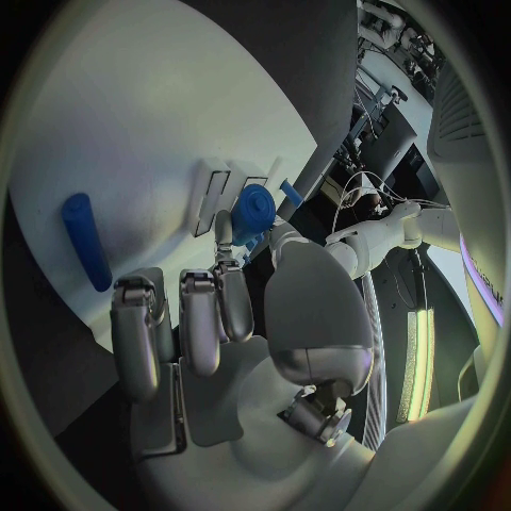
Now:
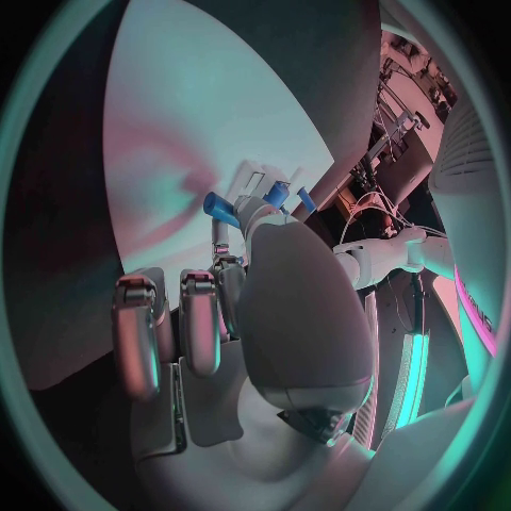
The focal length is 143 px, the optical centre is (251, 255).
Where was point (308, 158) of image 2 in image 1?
[287, 144]
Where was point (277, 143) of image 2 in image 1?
[243, 128]
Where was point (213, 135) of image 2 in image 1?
[143, 135]
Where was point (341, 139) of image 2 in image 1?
[322, 120]
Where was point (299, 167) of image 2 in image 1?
[278, 157]
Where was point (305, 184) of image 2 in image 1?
[287, 176]
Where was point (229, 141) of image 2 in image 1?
[170, 136]
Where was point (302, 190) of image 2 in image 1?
[285, 182]
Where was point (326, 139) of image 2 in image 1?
[306, 120]
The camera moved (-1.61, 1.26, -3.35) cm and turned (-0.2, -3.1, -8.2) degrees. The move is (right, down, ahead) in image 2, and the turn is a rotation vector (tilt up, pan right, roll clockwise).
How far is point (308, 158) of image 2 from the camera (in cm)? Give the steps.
Match in image 1: (287, 144)
Lens distortion: too large to triangulate
Depth by eye ≈ 19.2 cm
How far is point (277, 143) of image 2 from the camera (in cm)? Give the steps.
Match in image 1: (243, 128)
Lens distortion: too large to triangulate
Depth by eye ≈ 13.0 cm
